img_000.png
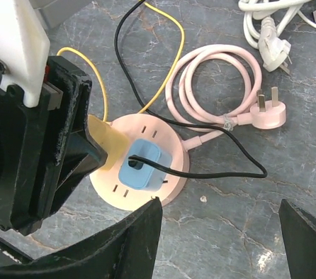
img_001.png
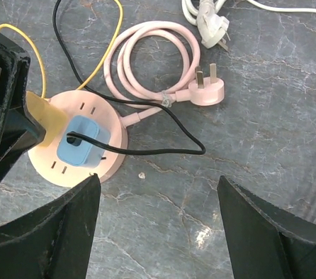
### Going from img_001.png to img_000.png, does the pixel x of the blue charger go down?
no

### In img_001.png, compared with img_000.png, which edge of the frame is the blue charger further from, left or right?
right

